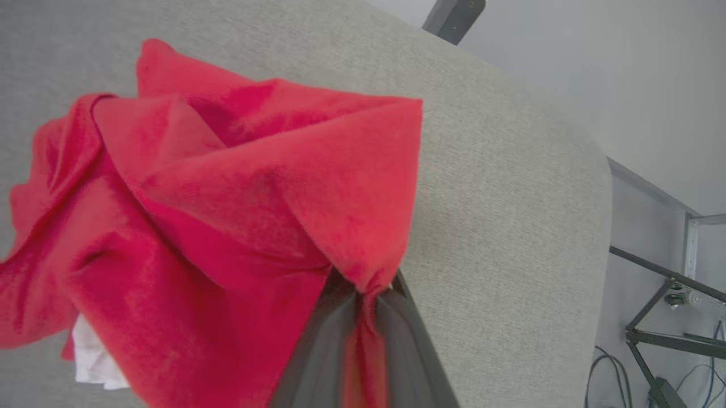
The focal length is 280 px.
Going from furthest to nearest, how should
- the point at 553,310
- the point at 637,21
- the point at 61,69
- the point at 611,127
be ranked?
the point at 611,127 > the point at 637,21 > the point at 553,310 > the point at 61,69

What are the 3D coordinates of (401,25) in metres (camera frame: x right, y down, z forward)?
(0.037, -0.169, 0.261)

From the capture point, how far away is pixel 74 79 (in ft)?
0.558

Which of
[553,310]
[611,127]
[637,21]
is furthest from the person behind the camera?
[611,127]

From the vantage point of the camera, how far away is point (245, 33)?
0.693 ft

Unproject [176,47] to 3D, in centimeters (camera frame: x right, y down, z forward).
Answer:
(-13.1, -11.0, 19.2)

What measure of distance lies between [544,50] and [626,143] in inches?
14.28

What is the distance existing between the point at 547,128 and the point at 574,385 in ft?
0.799

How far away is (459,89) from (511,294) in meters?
0.188

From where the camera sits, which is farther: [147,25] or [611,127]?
[611,127]

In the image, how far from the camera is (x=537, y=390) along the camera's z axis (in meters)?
0.218

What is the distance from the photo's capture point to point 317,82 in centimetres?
21.8

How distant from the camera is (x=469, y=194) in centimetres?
23.7

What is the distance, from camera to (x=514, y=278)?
9.12 inches

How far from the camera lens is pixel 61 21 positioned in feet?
0.575

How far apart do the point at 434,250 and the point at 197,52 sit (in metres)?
0.226

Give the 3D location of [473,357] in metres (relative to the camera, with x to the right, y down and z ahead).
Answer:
(0.083, 0.115, 0.207)

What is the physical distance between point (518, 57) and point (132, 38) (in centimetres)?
61.2

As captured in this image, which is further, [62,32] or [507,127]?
[507,127]

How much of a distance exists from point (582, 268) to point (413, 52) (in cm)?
25.8

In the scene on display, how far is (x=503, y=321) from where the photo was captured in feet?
0.721

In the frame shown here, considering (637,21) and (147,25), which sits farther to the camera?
(637,21)

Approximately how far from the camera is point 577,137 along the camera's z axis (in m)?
0.306
